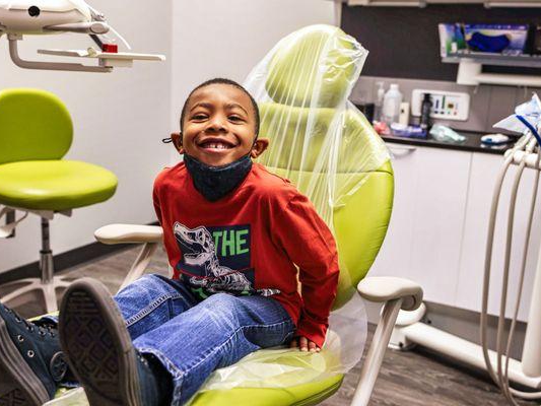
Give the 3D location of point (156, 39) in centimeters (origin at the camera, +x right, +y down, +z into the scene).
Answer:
(-63, -90, 350)

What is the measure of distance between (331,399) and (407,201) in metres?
0.91

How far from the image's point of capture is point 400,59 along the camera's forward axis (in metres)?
3.02

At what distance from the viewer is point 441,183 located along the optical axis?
2578mm

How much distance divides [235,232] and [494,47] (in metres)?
1.76

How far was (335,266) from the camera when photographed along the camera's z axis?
1388mm

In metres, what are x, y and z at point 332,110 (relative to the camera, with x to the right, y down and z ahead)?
(0.16, -0.24, 1.62)

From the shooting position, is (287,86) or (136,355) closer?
(136,355)

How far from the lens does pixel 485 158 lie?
248 centimetres

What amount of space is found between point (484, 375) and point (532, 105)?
3.62ft

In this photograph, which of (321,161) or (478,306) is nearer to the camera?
(321,161)

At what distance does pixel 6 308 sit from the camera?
44.4 inches

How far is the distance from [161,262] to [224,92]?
206 cm

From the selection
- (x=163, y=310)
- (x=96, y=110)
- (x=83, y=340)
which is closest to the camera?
(x=83, y=340)

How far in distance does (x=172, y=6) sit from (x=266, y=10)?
604mm

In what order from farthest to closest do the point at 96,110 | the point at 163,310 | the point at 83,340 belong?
the point at 96,110, the point at 163,310, the point at 83,340

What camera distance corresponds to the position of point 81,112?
3114mm

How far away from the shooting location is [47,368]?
1.15 m

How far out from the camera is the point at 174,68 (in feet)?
12.0

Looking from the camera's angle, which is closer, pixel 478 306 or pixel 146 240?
pixel 146 240

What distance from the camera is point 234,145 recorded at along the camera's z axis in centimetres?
138

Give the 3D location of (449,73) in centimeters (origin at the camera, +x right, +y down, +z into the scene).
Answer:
(81, -59, 292)

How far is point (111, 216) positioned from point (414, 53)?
1.77m
